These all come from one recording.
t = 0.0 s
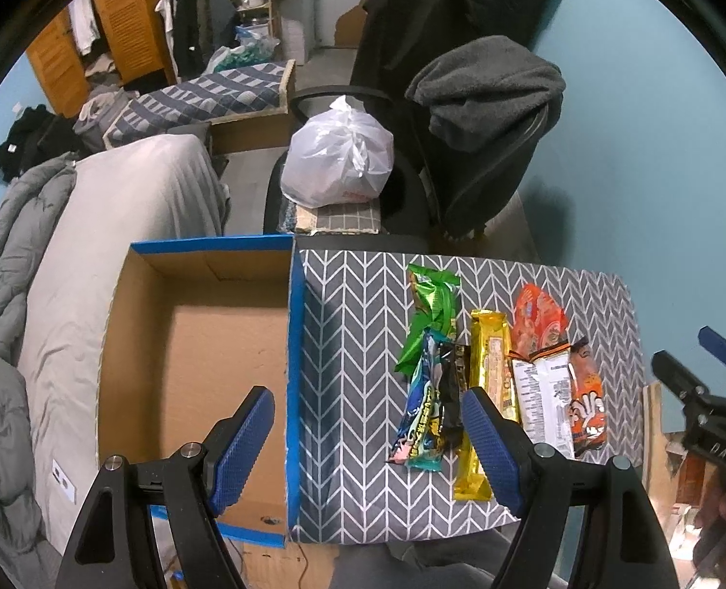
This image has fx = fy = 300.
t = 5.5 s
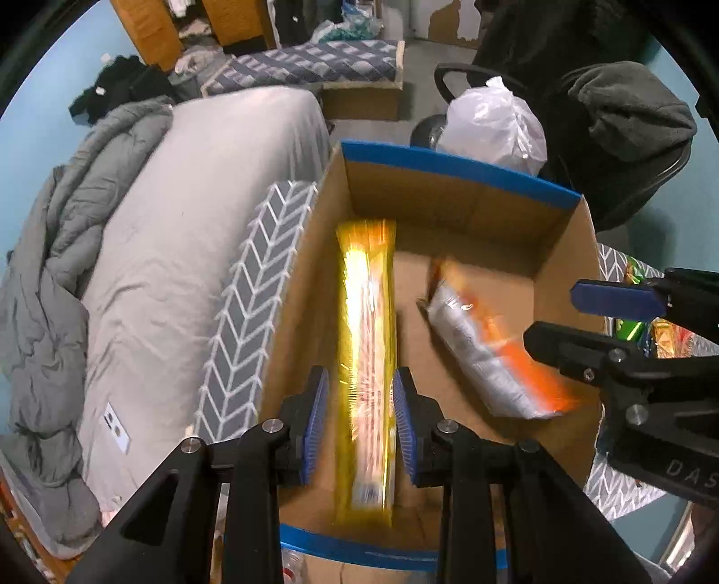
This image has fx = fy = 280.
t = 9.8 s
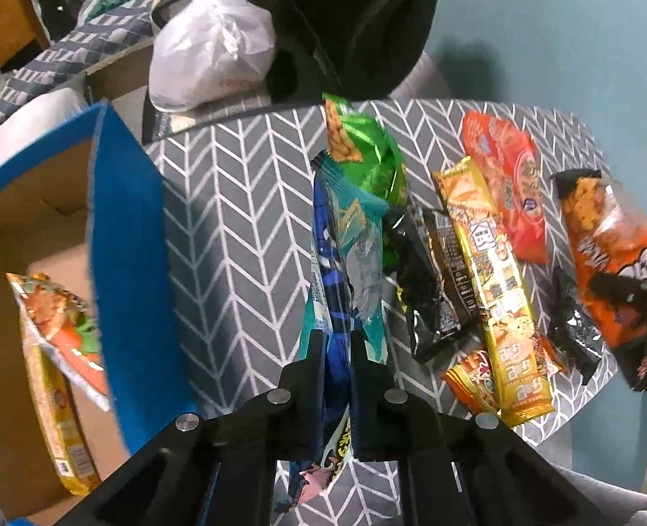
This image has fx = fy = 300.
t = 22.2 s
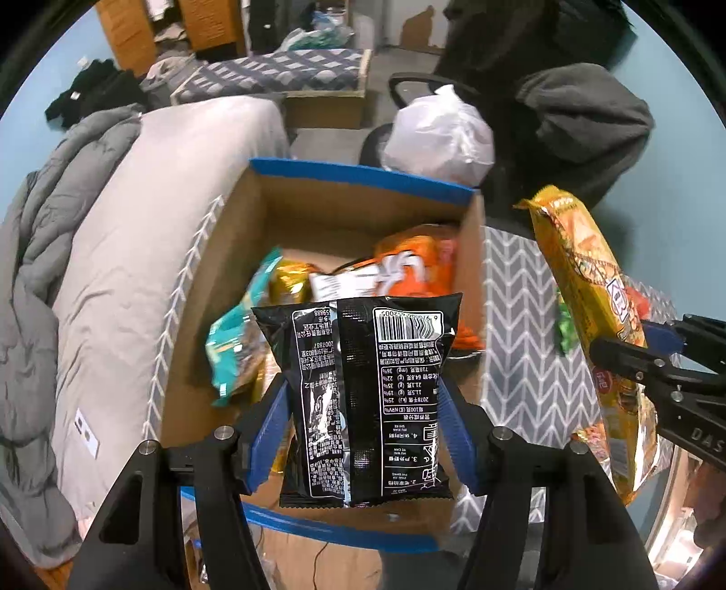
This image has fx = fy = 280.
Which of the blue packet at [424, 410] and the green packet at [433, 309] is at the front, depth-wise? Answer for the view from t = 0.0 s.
the blue packet

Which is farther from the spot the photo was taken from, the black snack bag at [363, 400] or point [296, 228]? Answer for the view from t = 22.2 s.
point [296, 228]

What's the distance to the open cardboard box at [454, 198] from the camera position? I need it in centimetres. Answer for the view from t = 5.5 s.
about 23.2 cm

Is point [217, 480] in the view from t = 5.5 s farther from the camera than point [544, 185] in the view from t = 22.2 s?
no

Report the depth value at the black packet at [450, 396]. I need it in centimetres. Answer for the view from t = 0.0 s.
about 30.1 cm

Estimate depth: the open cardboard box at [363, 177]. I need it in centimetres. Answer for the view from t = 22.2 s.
about 23.7 cm

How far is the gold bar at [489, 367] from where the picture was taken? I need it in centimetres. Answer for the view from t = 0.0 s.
about 29.7 cm

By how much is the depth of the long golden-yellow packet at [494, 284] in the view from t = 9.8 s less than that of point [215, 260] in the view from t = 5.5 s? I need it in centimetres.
42.1 cm

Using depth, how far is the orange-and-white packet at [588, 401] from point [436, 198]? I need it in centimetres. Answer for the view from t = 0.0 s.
about 52.5 cm

